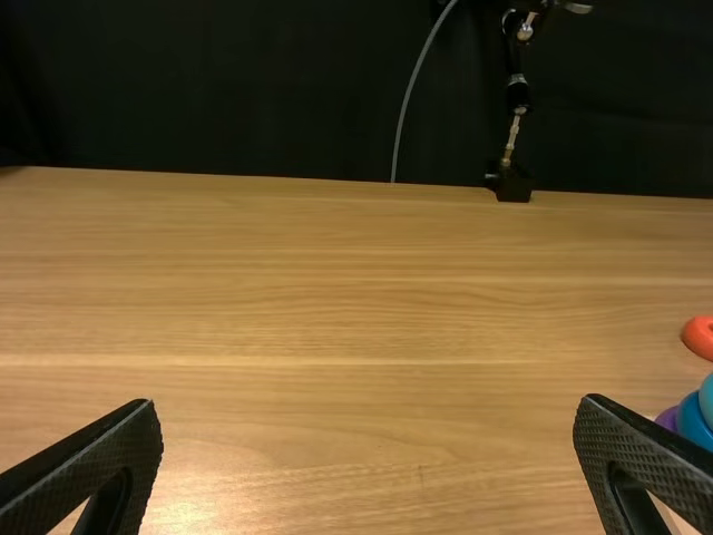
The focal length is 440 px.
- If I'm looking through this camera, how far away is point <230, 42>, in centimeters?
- 59.8 centimeters.
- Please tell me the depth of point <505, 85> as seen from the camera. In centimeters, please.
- 58.9 centimeters.
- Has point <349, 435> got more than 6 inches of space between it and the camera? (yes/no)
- Yes.
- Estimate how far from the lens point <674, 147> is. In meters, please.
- 0.724 meters.
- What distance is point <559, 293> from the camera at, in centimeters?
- 41.2 centimeters.
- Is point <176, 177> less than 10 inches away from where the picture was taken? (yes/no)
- No.
